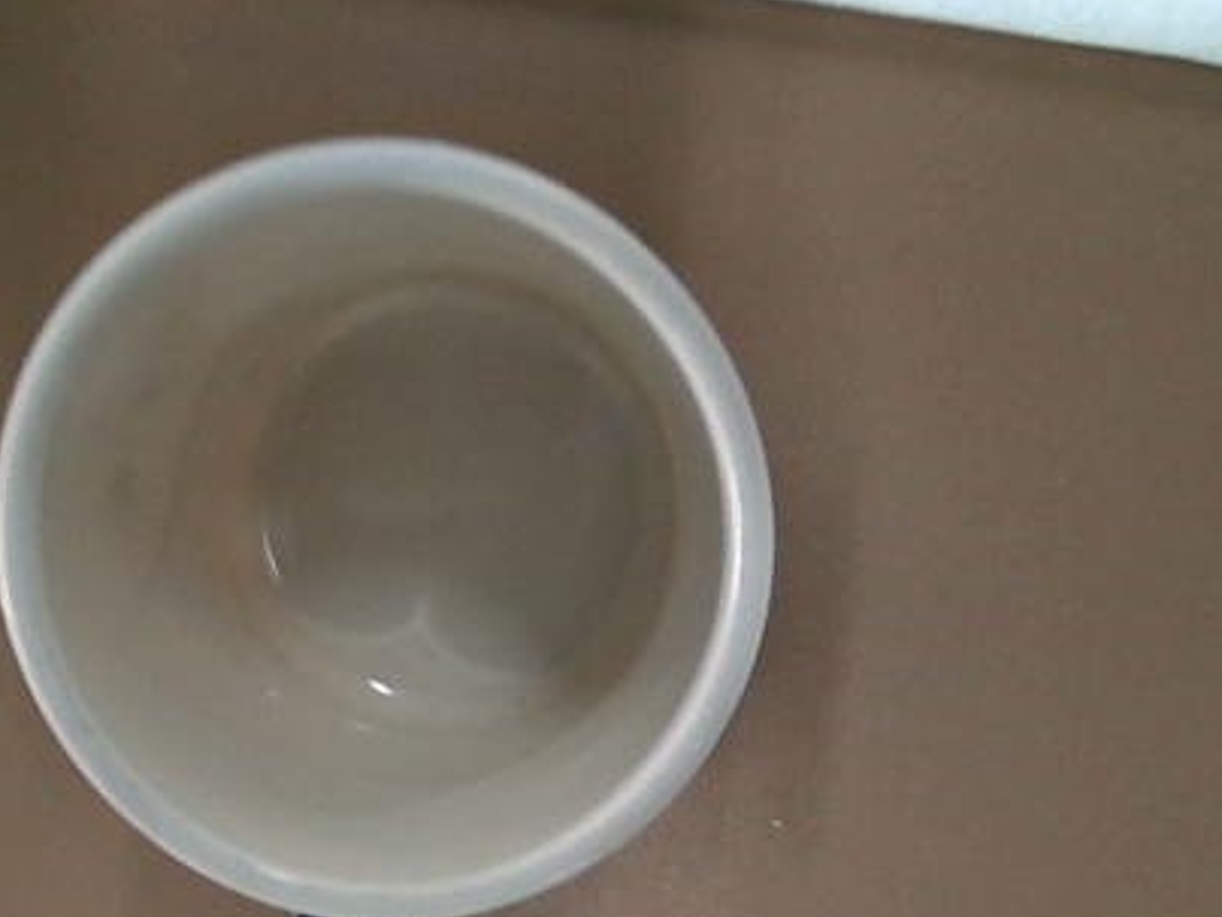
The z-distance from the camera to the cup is 22 cm.
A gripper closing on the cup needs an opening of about 9 cm.
